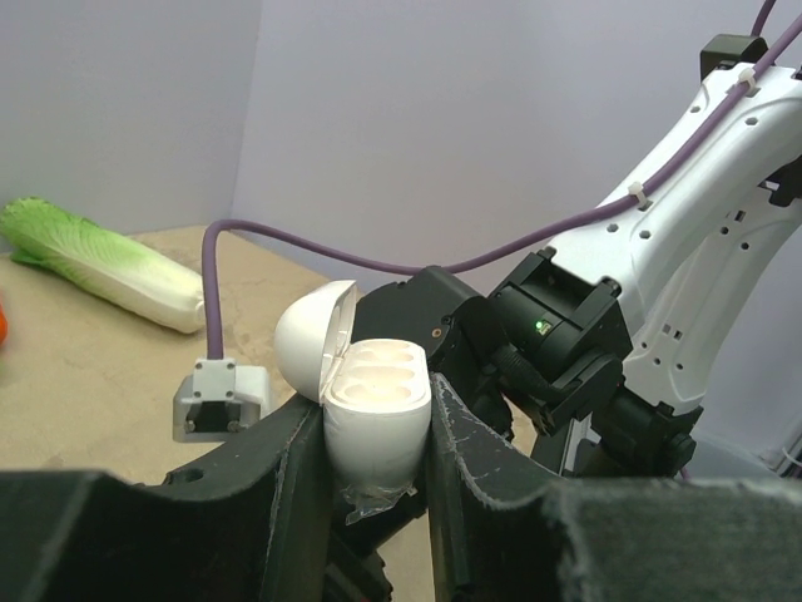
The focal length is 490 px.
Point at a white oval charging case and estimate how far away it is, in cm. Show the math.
Position in the image: (371, 388)
Endpoints: (313, 291), (414, 473)
Size in pixels = √((414 − 313)² + (473 − 291)²) = 208 px
Actual size ≈ 4.6 cm
Distance from the camera = focal length × actual size / size in pixels = 490 × 4.6 / 208 = 10.8 cm
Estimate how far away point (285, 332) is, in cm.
10.4
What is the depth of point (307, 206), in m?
0.914
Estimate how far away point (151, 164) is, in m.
0.777
